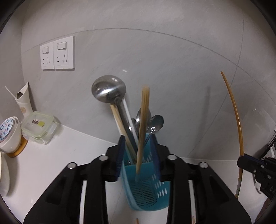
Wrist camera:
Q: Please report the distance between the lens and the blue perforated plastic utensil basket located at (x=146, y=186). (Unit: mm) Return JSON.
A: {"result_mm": 226}
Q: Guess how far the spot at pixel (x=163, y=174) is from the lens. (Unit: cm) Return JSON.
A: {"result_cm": 6.5}
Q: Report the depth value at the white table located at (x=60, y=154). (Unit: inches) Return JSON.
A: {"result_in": 10.5}
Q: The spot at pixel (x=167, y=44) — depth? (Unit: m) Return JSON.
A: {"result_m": 0.162}
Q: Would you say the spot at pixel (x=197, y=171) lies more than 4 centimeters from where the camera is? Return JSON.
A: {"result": true}
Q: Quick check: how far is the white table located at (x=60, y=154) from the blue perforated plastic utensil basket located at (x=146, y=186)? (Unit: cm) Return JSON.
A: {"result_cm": 28.8}
